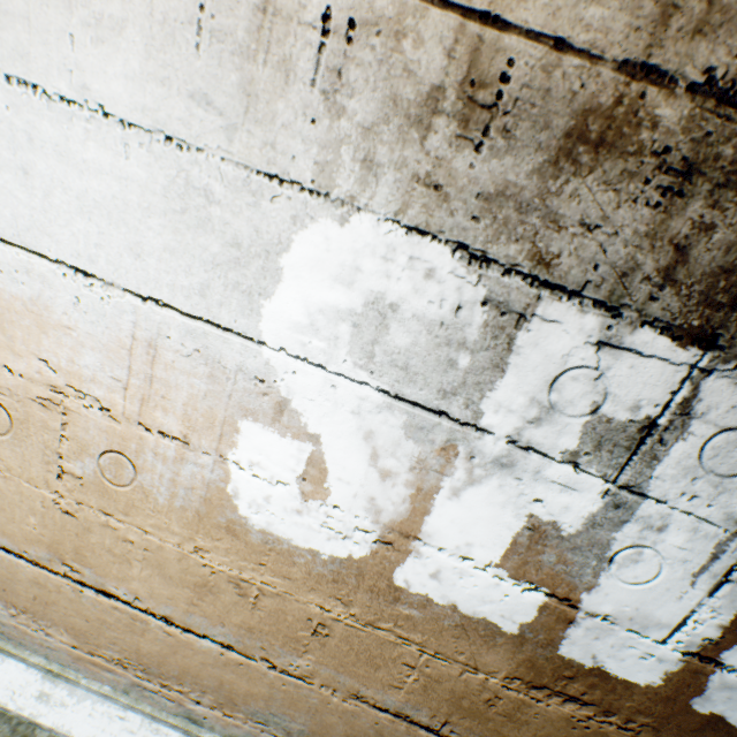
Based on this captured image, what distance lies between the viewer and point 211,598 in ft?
3.59

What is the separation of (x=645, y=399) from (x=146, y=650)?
162cm

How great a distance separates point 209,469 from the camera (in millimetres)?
957

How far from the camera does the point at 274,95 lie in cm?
68

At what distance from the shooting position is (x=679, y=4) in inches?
21.1

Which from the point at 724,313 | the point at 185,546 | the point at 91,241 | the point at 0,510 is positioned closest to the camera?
the point at 724,313

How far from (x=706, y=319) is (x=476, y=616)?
0.86 metres

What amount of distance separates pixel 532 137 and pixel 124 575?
5.02ft

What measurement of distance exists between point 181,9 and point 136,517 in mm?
1177

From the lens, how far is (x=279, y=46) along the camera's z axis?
650 millimetres

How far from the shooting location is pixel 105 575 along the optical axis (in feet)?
3.73

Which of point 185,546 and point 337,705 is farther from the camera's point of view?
point 337,705

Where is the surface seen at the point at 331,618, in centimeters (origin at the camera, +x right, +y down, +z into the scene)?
(-11, 71, 105)

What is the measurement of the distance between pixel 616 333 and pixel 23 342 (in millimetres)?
1365

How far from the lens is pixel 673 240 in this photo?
0.65 meters

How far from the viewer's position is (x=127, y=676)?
127cm

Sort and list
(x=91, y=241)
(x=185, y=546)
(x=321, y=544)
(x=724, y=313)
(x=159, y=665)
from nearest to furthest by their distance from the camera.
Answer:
(x=724, y=313)
(x=91, y=241)
(x=321, y=544)
(x=185, y=546)
(x=159, y=665)

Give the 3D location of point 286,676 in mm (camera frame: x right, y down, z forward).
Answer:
(-256, 959, 1147)

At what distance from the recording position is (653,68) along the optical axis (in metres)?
0.57

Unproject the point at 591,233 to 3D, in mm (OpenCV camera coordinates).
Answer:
(403, -245, 667)

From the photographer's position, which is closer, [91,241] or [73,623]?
[91,241]

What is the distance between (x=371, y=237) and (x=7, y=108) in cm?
80

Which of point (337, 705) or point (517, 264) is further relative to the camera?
point (337, 705)
